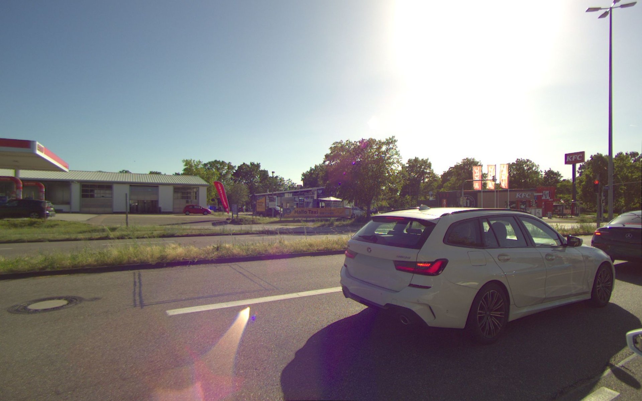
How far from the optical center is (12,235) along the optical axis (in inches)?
631

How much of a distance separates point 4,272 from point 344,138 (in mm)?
29817

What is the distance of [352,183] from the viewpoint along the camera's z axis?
30.2 m

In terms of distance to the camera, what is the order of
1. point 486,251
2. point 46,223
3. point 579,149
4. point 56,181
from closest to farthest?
point 486,251, point 46,223, point 56,181, point 579,149

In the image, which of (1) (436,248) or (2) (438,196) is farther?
(2) (438,196)

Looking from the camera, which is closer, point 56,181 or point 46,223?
point 46,223

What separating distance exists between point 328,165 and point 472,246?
91.4 feet

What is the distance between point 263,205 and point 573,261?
32.3m

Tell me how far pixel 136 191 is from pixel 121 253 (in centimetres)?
4916

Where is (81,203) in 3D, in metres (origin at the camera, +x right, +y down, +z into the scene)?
(-34.45, 0.08, 46.80)

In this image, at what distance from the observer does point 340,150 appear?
1357 inches

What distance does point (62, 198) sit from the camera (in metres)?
45.9

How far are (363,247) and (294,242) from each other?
6337 millimetres

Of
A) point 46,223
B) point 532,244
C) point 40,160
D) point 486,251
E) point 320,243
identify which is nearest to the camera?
point 486,251

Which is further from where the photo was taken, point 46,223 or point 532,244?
point 46,223

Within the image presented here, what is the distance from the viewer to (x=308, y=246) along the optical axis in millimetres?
9930

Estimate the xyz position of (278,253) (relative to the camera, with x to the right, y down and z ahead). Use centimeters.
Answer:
(-125, 135, 913)

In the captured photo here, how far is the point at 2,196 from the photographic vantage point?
27.6m

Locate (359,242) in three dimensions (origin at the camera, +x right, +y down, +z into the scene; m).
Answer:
(0.43, 0.47, 4.01)

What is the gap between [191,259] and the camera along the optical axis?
7.97m

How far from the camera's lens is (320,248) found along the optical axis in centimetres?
986

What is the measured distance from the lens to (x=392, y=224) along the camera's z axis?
3.91 metres

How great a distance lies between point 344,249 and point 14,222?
28.2 metres
